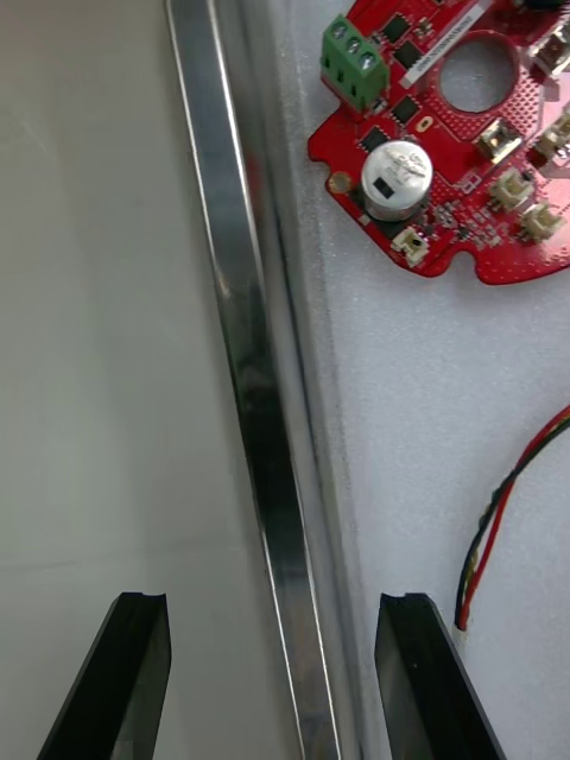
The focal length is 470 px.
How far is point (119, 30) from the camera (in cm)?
12.8
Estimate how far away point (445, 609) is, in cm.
15.0
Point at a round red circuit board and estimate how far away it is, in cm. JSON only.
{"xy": [463, 179], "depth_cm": 11.8}
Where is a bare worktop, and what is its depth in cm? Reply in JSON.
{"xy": [107, 297], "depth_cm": 14.1}
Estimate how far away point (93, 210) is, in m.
0.137
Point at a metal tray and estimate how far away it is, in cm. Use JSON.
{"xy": [244, 356], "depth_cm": 11.4}
